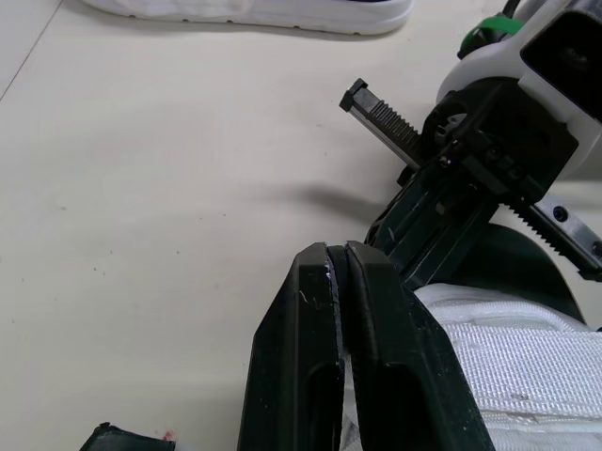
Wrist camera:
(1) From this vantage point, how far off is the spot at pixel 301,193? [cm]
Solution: 20.6 centimeters.
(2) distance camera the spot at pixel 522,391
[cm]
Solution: 8.2 centimeters.
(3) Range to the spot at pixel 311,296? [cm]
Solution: 6.9 centimeters.
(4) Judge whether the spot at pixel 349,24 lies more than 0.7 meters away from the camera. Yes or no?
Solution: No.
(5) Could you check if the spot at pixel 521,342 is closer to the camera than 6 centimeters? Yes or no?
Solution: No.
